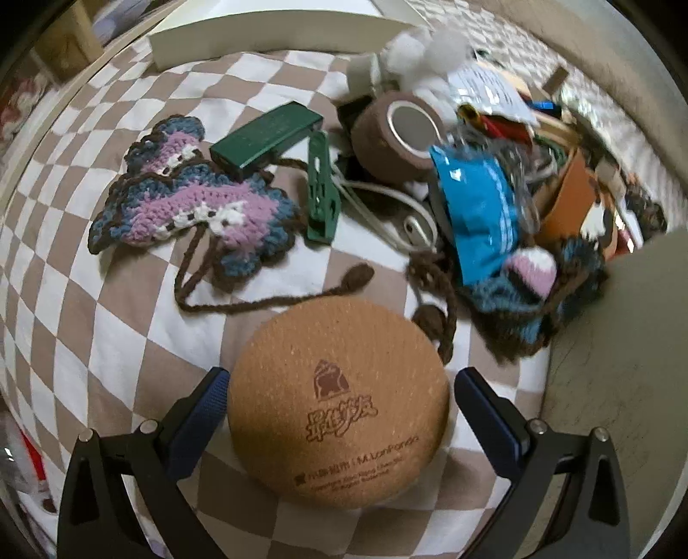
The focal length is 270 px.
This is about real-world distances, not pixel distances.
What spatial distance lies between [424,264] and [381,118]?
79 millimetres

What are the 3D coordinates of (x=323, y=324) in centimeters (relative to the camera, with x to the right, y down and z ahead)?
(-0.6, 1.2, 9.6)

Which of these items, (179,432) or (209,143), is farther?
(209,143)

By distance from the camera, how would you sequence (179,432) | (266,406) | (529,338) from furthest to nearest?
1. (529,338)
2. (266,406)
3. (179,432)

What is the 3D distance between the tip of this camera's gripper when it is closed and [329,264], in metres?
0.05

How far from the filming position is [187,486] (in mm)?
88

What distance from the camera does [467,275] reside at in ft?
0.42

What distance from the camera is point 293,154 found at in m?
0.14

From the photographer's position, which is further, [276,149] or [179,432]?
[276,149]

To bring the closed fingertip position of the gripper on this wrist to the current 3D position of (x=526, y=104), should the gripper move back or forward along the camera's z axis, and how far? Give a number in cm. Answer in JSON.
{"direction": "forward", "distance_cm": 3.6}

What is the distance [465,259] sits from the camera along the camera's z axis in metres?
0.13

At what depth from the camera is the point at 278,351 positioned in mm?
92

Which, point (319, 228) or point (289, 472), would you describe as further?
point (319, 228)

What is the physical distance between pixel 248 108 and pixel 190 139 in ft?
0.16

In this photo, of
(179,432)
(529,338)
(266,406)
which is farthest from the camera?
(529,338)

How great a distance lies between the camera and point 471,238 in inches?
4.95

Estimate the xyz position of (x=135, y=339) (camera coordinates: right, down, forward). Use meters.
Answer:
(-0.104, 0.024, 0.103)

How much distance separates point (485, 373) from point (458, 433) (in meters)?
0.04

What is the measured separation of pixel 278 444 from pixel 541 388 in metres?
0.17

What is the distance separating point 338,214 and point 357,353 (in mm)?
73

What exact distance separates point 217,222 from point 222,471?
4.82 inches

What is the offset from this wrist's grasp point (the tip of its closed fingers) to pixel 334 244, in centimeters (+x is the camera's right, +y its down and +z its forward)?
(-0.3, -6.0, 0.5)

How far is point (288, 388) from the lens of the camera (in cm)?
8.9

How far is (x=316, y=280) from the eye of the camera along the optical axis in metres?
0.13

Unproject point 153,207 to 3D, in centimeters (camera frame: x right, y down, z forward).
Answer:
(-10.0, -4.5, 11.0)

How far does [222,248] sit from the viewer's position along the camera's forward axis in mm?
116

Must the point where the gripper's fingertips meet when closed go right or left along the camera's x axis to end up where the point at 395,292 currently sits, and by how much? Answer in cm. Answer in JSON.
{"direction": "right", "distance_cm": 2.9}
